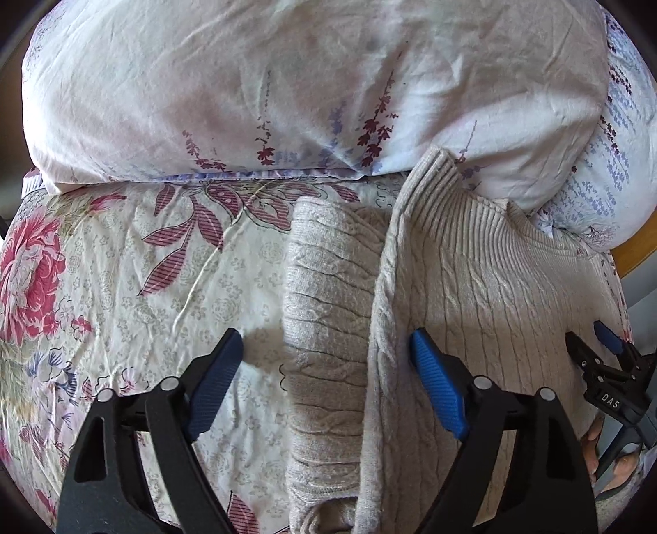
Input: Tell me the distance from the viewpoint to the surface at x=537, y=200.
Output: 6.5 inches
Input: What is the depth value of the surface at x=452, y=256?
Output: 6.2 inches
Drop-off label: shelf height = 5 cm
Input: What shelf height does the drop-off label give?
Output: The label gives a shelf height of 5 cm.
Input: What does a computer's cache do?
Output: It keeps frequently used data close at hand so the computer can get to it faster.
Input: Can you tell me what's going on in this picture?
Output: Black gripper jaws with blue pads are positioned over a folded beige cable-knit garment on a bed with floral bedding and pillows, while another gripper is visible at the right.
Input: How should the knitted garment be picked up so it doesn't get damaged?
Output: Gently, without stretching the knit
